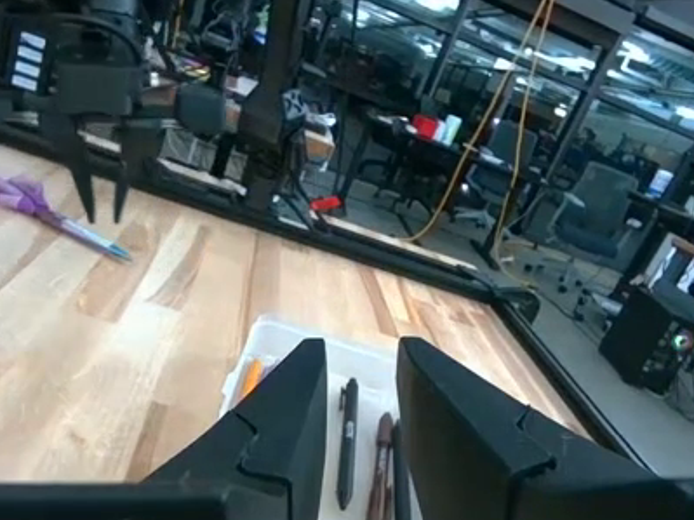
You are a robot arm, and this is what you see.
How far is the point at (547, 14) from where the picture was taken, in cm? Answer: Approximately 431.4 centimeters.
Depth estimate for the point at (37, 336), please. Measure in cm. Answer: 37.8 centimeters from the camera.
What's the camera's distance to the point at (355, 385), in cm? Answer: Roughly 45.6 centimeters.
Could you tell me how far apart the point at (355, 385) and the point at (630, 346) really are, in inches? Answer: That's roughly 132.7 inches.
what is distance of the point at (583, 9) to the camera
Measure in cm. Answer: Somewhere near 444.0 centimeters.
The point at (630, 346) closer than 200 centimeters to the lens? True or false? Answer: False.
